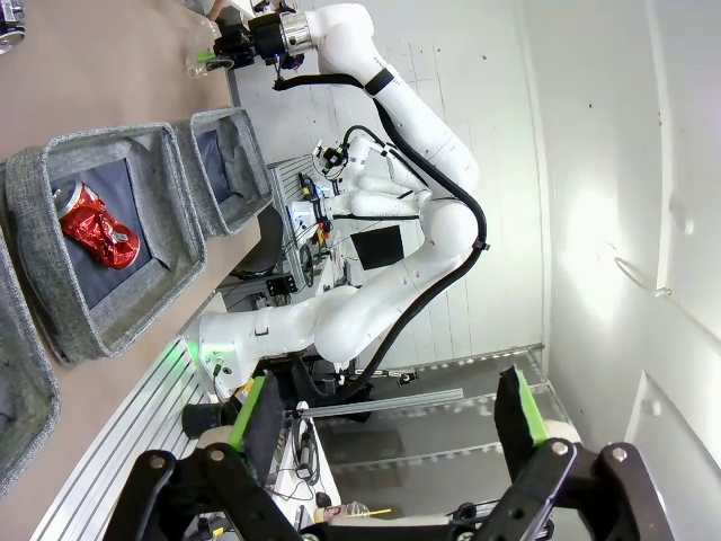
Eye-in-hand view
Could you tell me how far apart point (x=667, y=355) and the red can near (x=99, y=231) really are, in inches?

Best guess: 101.3 inches.

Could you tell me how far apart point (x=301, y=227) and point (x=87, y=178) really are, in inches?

Best guess: 64.2 inches.

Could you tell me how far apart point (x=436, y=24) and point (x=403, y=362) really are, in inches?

Best guess: 134.9 inches.

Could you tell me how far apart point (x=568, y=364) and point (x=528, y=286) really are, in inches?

Best guess: 35.4 inches.

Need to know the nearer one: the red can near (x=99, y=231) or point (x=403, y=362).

The red can near (x=99, y=231) is the nearer one.

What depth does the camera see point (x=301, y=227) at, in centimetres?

203.6 centimetres from the camera.

